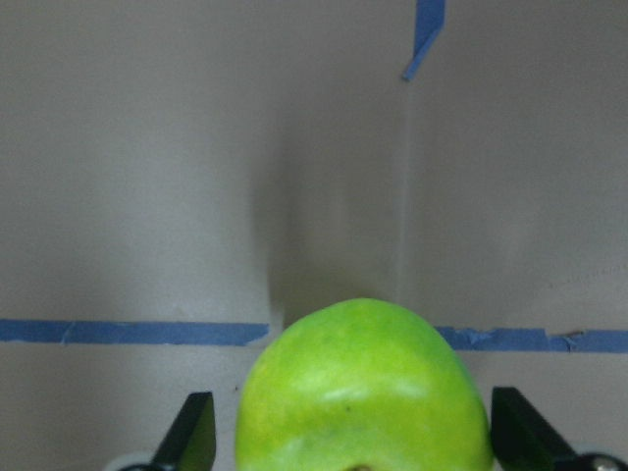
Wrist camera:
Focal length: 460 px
<question>Please identify which of the point at (x=418, y=334) and the point at (x=302, y=240) is nearest the camera.
1. the point at (x=418, y=334) 2. the point at (x=302, y=240)</question>
<answer>1. the point at (x=418, y=334)</answer>
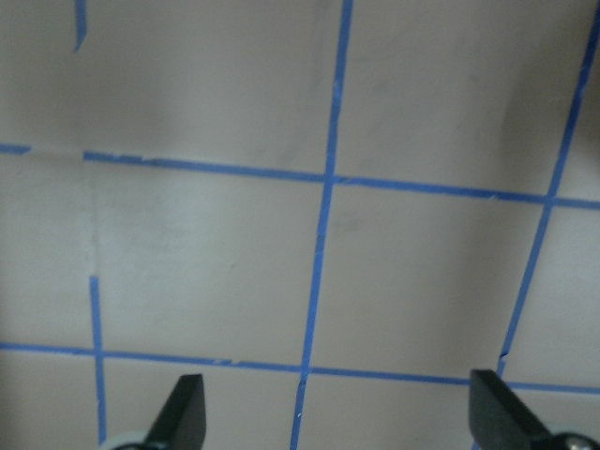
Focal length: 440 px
<question>Please identify which of the point at (x=493, y=413) and the point at (x=492, y=230) is nearest the camera.
1. the point at (x=492, y=230) 2. the point at (x=493, y=413)</question>
<answer>2. the point at (x=493, y=413)</answer>
